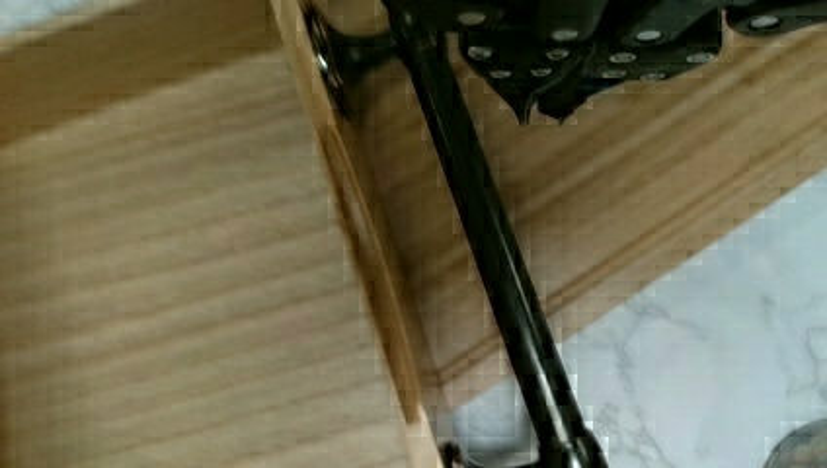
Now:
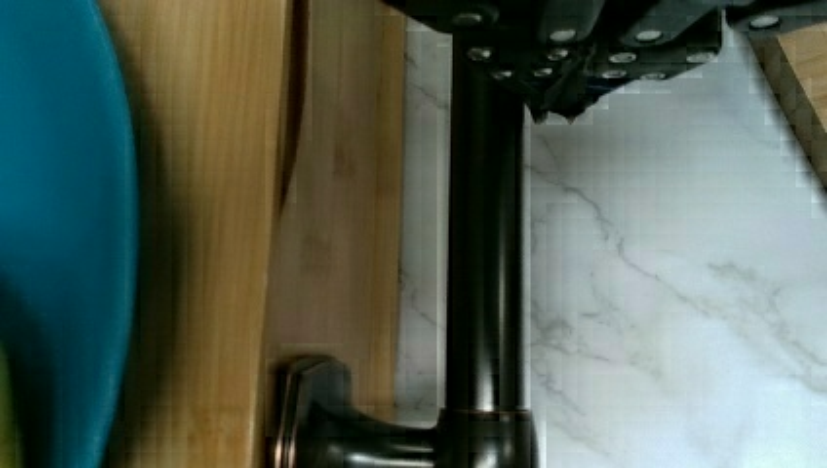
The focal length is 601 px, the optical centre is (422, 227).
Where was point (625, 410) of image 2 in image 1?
out of view
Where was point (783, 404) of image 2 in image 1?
out of view
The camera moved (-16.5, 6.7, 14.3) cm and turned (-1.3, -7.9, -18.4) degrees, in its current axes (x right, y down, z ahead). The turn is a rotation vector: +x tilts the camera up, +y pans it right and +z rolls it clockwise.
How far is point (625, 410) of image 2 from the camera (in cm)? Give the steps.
Match in image 1: out of view, so can't triangulate
Depth by eye ≈ 20.9 cm
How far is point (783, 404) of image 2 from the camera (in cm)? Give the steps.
Match in image 1: out of view, so can't triangulate
Depth by eye ≈ 19.9 cm
